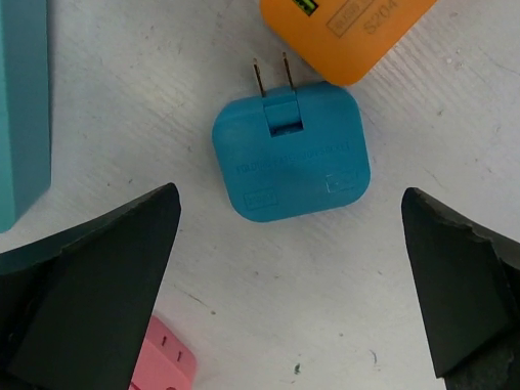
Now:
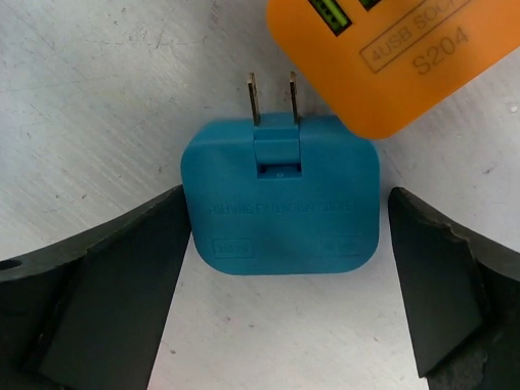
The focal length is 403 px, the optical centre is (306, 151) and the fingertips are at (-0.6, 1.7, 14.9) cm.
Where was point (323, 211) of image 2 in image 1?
[324, 155]
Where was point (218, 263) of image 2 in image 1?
[250, 214]
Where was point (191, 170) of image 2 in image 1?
[220, 141]
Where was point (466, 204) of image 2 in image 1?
[429, 142]
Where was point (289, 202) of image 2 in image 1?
[297, 153]
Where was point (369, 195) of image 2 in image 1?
[356, 136]
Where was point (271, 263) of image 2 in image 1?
[288, 206]
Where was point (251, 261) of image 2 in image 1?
[276, 207]
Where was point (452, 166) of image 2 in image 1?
[413, 112]
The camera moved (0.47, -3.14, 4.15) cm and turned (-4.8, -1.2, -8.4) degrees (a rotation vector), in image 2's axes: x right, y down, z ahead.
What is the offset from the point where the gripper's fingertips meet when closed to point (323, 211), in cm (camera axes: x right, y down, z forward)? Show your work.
Match in image 1: (324, 155)
Lens distortion: small
With the camera's turn undone = (324, 155) rotated by (4.8, 1.2, 8.4) degrees = (334, 125)
Parallax in y = 125 - 211 = -86 px
Pixels from centre = 125 - 151 = -26 px
Depth = (focal length * move down - pixels from centre * move ahead) / parallax = (403 * (-3.14) - (-26) * 4.15) / (-86) = (-1265.42 - (-107.9)) / (-86) = -1157.52 / (-86) = 13.5 cm
Right of the camera = (x - centre x) * depth / focal length = (323 - 306) * 13.5 / 403 = 0.6 cm
Down from the camera = (y - centre y) * depth / focal length = (211 - 151) * 13.5 / 403 = 2.0 cm
Offset = (right, down, depth) - fingertips = (0.6, 2.0, 13.5) - (-0.6, 1.7, 14.9) = (1.2, 0.3, -1.4) cm
Between the fingers? yes
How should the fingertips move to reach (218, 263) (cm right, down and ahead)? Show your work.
Match in image 1: (250, 214)
Lens distortion: small
With the camera's turn undone = (250, 214) rotated by (4.8, 1.2, 8.4) degrees = (253, 172)
Parallax in y = 172 - 263 = -91 px
Pixels from centre = 172 - 151 = 21 px
Depth = (focal length * move down - pixels from centre * move ahead) / parallax = (403 * (-3.14) - 21 * 4.15) / (-91) = (-1265.42 - 87.15) / (-91) = -1352.57 / (-91) = 14.9 cm
Right of the camera = (x - centre x) * depth / focal length = (218 - 306) * 14.9 / 403 = -3.3 cm
Down from the camera = (y - centre y) * depth / focal length = (263 - 151) * 14.9 / 403 = 4.1 cm
Offset = (right, down, depth) - fingertips = (-3.3, 4.1, 14.9) - (-0.6, 1.7, 14.9) = (-2.7, 2.4, 0.0) cm
Between the fingers? maybe
